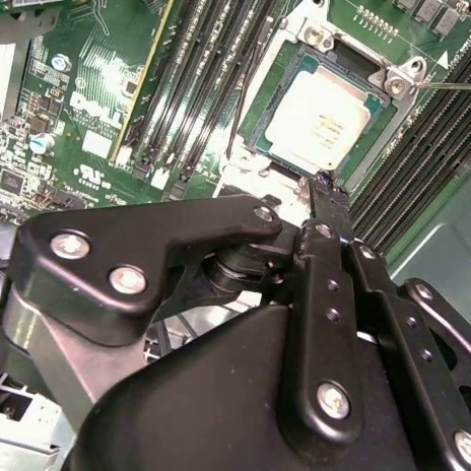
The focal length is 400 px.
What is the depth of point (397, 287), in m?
0.12
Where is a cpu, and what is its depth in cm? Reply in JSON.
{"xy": [319, 121], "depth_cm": 19.9}
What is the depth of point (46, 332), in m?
0.07
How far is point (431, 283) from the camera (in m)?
0.22
